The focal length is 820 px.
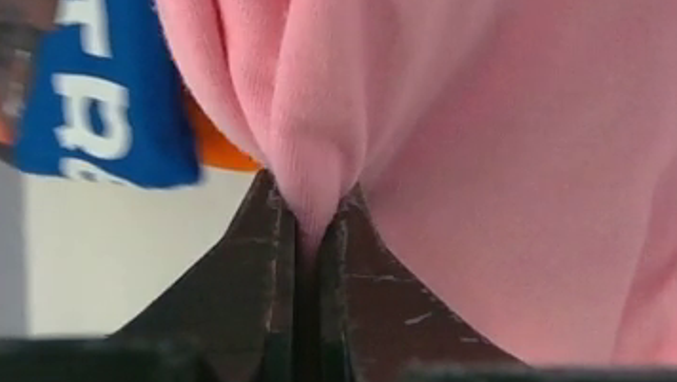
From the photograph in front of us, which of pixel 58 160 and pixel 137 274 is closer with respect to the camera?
pixel 58 160

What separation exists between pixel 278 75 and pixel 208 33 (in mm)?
15

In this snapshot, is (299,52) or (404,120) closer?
(299,52)

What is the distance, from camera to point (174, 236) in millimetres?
382

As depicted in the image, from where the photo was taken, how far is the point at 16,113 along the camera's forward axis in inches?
10.89

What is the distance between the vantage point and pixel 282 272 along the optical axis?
98 millimetres

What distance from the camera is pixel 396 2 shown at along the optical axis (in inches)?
4.66

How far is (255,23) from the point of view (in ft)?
0.39

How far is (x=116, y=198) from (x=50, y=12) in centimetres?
16.4

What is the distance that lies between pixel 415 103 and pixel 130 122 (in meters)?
0.14

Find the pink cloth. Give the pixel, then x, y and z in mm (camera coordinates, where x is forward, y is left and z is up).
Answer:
[630, 16], at (164, -59, 35)

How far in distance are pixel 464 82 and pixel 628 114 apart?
42 millimetres

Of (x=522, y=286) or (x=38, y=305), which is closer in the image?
(x=522, y=286)

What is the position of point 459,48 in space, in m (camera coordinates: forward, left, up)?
(0.142, -0.021, 0.025)

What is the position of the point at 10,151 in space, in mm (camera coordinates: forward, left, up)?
(287, 117, 14)

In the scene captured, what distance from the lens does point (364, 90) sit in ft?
0.39

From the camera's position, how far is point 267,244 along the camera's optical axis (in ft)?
0.36

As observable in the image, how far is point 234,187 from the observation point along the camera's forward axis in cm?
34.9
